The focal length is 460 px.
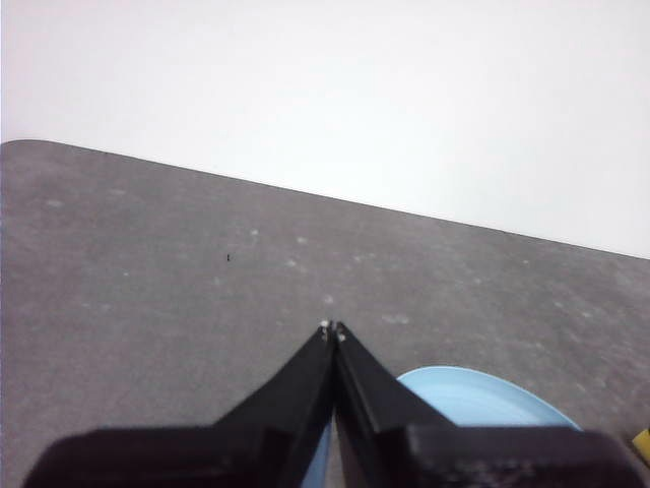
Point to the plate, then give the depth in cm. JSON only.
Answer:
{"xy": [476, 400], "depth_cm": 41.8}

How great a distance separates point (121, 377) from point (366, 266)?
34.4 centimetres

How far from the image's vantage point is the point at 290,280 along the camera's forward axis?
53.1 cm

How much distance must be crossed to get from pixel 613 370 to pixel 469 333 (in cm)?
17.8

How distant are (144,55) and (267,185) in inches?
10.38

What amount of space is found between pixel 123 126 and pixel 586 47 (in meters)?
0.746

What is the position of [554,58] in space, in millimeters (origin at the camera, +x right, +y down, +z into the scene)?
(357, -301, 749)

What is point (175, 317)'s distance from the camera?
1.375 feet

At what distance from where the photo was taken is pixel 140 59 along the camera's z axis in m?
0.678

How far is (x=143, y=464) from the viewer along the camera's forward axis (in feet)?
0.172

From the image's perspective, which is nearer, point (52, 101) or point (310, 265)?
point (310, 265)

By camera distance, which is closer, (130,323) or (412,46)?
(130,323)

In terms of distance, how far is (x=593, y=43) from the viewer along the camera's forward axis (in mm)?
745

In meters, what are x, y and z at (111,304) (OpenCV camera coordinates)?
(-0.197, 0.053, 0.412)

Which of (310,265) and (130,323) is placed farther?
(310,265)

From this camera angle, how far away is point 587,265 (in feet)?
2.791

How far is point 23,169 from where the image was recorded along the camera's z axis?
1.983 feet

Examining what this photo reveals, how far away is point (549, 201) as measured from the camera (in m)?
0.873
